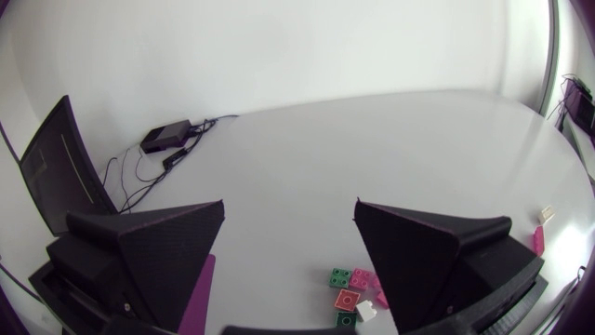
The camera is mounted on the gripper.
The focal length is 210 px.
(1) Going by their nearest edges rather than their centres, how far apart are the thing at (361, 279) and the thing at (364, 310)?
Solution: 0.026 meters
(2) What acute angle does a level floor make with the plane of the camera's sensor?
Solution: 46 degrees
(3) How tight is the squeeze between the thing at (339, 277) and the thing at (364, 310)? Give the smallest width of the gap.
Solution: 0.040 meters
